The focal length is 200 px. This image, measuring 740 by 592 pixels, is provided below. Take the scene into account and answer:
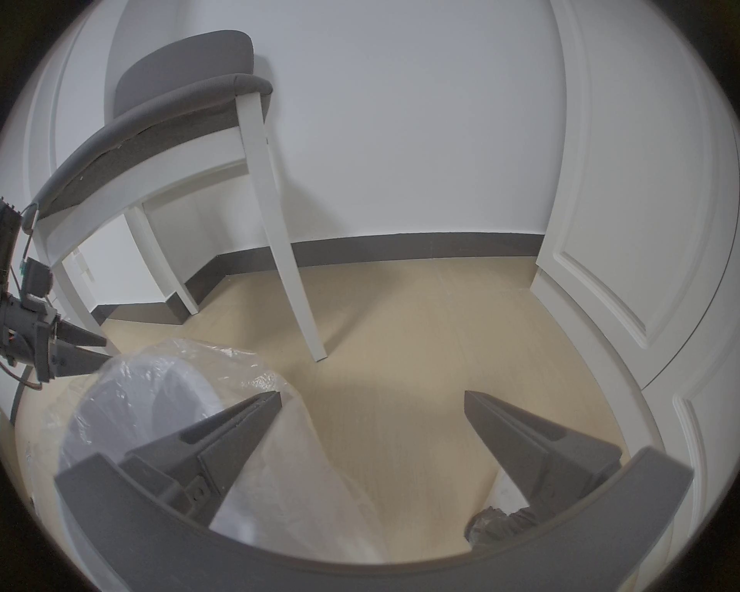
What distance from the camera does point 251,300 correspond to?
0.553 meters

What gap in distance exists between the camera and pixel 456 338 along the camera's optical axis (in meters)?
0.394

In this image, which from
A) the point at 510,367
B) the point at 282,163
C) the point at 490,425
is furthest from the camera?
the point at 282,163

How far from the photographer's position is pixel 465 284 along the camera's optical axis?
54.1 centimetres

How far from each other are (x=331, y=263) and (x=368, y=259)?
0.130m

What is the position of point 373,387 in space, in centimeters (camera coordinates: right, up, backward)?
(0.5, -15.6, -32.6)

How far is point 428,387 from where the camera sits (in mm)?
317

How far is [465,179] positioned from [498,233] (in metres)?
0.224

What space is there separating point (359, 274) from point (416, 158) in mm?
382

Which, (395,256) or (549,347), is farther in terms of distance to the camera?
(395,256)

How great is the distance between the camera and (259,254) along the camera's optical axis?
0.654 meters

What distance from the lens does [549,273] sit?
39.4 cm

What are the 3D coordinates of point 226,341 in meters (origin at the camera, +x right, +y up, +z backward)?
(-0.362, -0.110, -0.427)

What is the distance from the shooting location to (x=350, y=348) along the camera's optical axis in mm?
398

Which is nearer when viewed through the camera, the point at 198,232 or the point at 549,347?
the point at 549,347

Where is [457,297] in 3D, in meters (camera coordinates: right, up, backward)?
(0.229, 0.000, -0.499)

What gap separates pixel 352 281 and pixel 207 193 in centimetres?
59.0

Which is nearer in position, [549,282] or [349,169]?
[549,282]

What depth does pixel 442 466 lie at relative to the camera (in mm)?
216

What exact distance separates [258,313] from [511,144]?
2.905 ft

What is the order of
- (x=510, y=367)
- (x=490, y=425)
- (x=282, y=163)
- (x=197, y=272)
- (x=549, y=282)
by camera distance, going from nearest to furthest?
1. (x=490, y=425)
2. (x=510, y=367)
3. (x=549, y=282)
4. (x=282, y=163)
5. (x=197, y=272)

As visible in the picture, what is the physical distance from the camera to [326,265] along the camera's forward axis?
0.683 metres

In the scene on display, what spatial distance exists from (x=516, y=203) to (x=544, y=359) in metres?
0.504
